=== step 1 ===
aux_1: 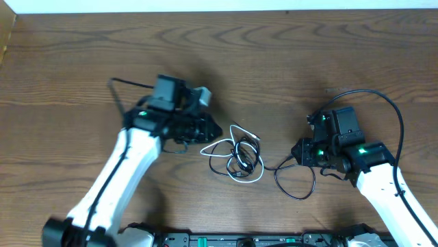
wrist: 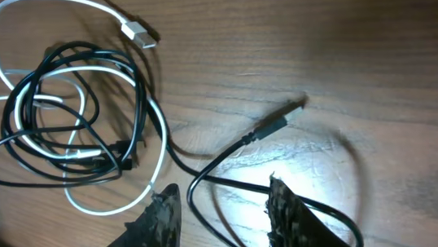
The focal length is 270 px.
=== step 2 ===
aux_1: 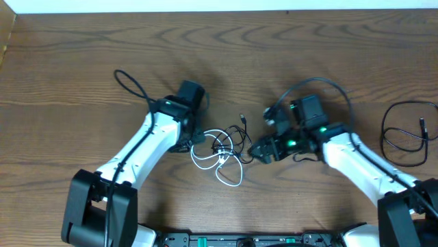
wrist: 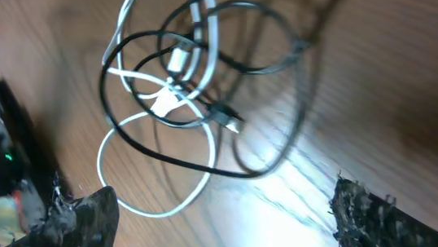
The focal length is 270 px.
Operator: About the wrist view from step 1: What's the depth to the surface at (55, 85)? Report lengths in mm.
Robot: approximately 249 mm
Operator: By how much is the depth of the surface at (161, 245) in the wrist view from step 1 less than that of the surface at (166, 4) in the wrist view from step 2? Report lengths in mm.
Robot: 127 mm
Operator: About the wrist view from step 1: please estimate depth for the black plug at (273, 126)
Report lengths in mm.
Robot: approximately 176 mm
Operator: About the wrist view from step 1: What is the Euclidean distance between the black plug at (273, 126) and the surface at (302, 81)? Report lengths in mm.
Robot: approximately 34 mm
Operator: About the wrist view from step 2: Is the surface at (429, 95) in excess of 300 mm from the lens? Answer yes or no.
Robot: no
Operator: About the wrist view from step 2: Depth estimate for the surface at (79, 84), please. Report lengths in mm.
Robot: approximately 284 mm
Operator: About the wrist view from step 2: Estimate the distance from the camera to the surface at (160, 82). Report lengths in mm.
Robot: approximately 204 mm
